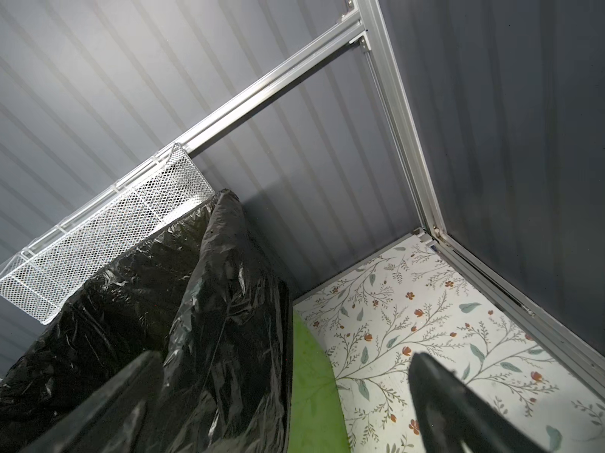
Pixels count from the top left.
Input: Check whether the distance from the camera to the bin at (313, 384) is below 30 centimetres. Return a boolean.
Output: False
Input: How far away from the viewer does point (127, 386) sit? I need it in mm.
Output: Roughly 73 millimetres.
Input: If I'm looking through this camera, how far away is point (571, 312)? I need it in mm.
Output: Roughly 393 millimetres.
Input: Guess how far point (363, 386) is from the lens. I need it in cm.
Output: Roughly 45.9 centimetres.
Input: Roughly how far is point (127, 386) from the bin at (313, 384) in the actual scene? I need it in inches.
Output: Roughly 14.6 inches.
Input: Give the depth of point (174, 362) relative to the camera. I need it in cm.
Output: Roughly 14.8 centimetres.
